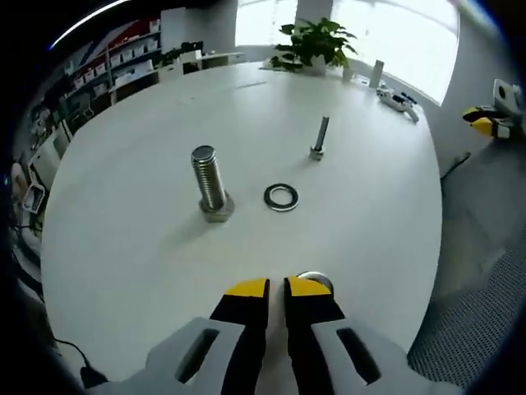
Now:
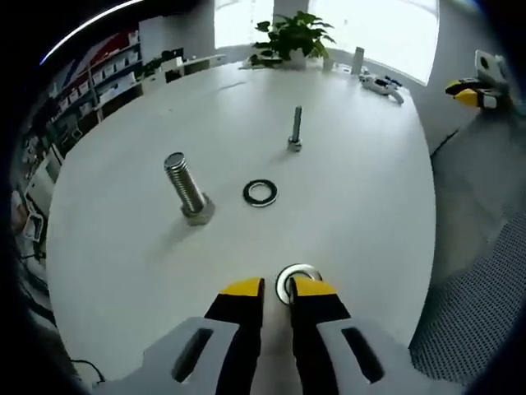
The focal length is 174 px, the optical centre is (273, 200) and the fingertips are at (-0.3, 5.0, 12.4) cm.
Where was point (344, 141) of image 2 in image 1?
[363, 155]
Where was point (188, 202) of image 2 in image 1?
[208, 198]
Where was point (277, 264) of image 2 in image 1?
[291, 268]
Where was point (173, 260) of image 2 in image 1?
[186, 255]
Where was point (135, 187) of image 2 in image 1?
[147, 174]
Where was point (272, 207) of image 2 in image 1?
[292, 213]
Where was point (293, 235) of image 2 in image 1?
[310, 243]
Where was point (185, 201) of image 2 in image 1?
[205, 196]
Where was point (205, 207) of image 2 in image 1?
[225, 205]
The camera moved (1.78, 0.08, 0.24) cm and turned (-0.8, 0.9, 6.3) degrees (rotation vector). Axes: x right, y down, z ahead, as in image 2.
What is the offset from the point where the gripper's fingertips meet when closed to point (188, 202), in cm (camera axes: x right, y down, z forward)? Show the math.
In image 1: (208, 198)
Lens distortion: too large to triangulate
Estimated depth ≈ 13.9 cm
Right of the camera ≈ -7.4 cm
Down from the camera ≈ 0.2 cm
Offset = (right, down, depth) - fingertips = (-7.4, 0.2, 13.9) - (-0.3, 5.0, 12.4) = (-7.1, -4.8, 1.5) cm
Between the fingers? no
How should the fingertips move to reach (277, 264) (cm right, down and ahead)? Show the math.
In image 1: (291, 268)
Lens distortion: too large to triangulate
Estimated depth ≈ 13.4 cm
Right of the camera ≈ 0.3 cm
Down from the camera ≈ 5.2 cm
Offset = (right, down, depth) - fingertips = (0.3, 5.2, 13.4) - (-0.3, 5.0, 12.4) = (0.6, 0.2, 1.0) cm
Between the fingers? maybe
